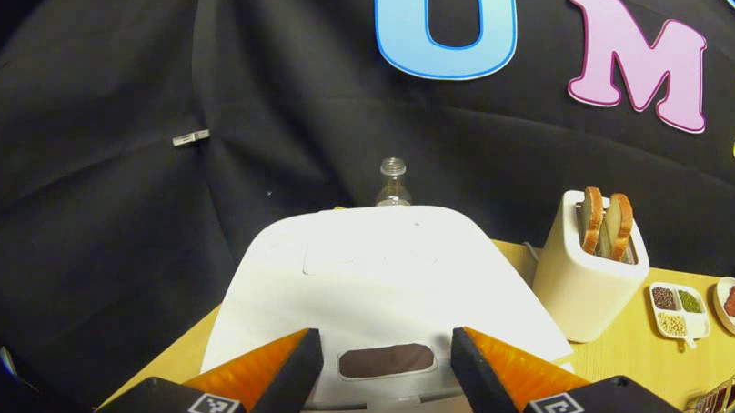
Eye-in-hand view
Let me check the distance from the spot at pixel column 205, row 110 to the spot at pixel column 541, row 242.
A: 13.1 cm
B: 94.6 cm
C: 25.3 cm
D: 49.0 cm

B

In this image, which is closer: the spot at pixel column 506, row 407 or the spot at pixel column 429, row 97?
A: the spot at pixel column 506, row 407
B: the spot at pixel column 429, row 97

A

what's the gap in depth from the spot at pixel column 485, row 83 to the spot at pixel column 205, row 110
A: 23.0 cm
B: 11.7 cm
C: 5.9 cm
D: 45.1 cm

A

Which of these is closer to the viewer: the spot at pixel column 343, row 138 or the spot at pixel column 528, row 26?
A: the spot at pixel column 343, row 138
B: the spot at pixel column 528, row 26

B

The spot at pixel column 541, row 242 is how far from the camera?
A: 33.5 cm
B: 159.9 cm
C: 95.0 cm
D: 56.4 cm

D

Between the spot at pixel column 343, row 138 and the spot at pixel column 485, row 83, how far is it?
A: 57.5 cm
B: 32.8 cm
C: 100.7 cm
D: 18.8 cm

B

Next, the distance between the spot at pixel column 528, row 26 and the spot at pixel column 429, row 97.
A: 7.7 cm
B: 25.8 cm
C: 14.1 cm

B

